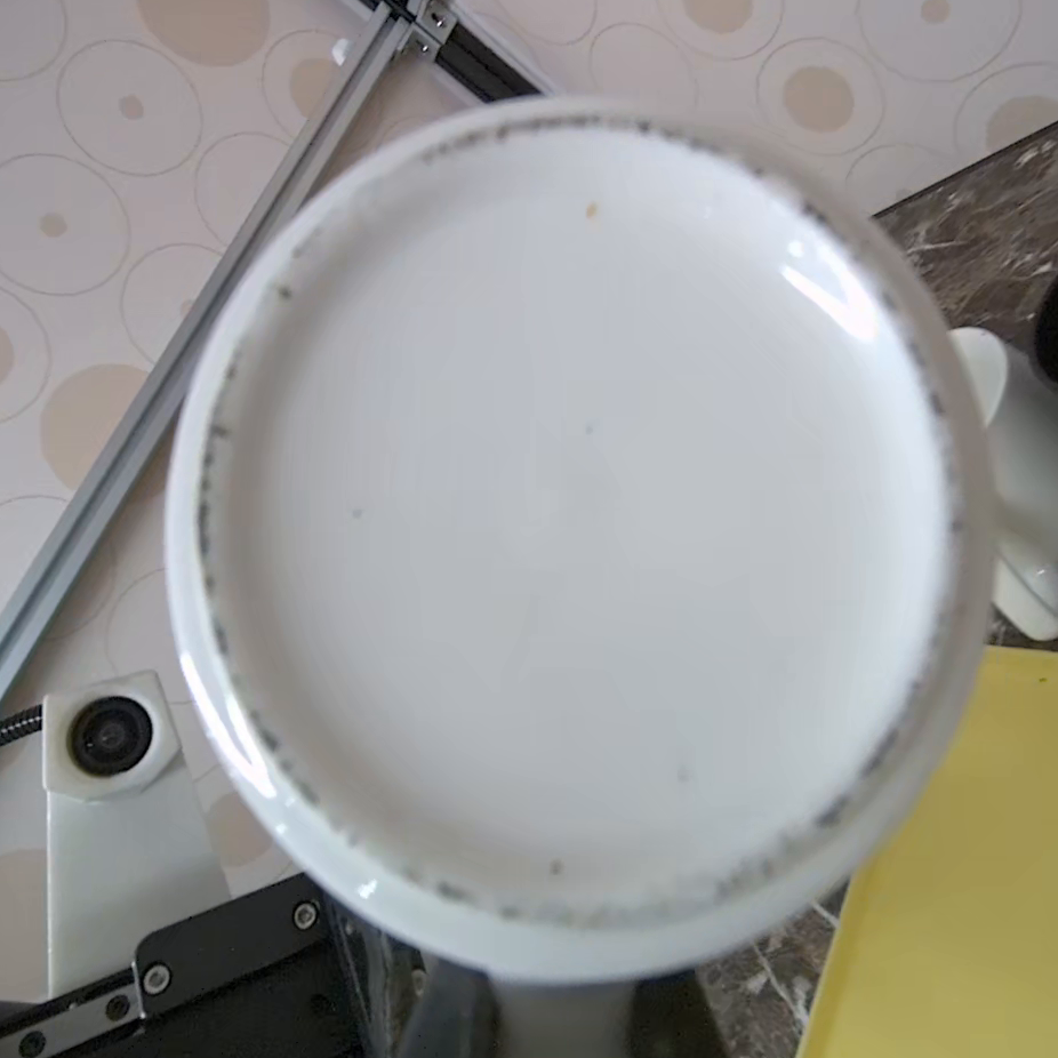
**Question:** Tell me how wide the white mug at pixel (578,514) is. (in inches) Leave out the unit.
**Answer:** 2.8

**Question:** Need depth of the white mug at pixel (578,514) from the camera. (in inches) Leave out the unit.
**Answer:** 2.6

